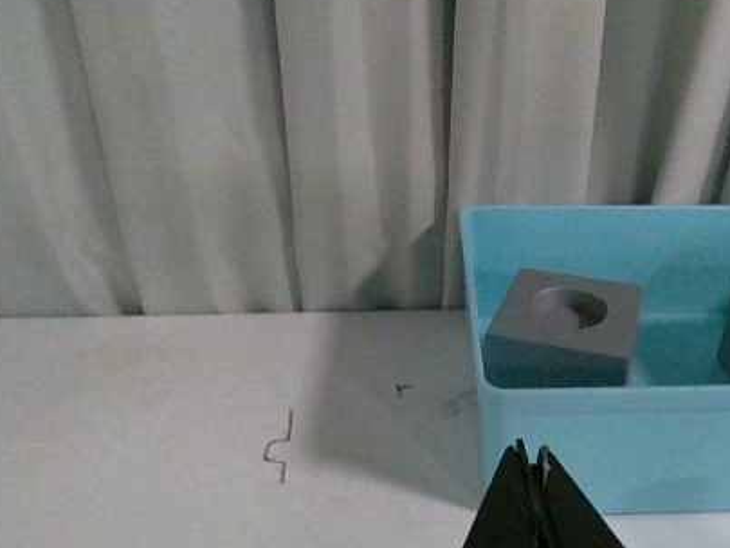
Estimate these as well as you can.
<question>Need depth of pixel 301,47 from the camera. Give it in metres. A rough figure will do.</question>
<answer>0.50</answer>
<question>How far apart, point to point, are pixel 301,47 and pixel 269,188 in metres? A rough figure will do.</question>
<answer>0.12</answer>
<question>Ranking pixel 269,188 and pixel 514,332 by distance from the camera, which comes out farther?</question>
<answer>pixel 269,188</answer>
<question>What's the spatial distance between pixel 132,417 and pixel 148,168 in metres? A rough figure will do.</question>
<answer>0.18</answer>
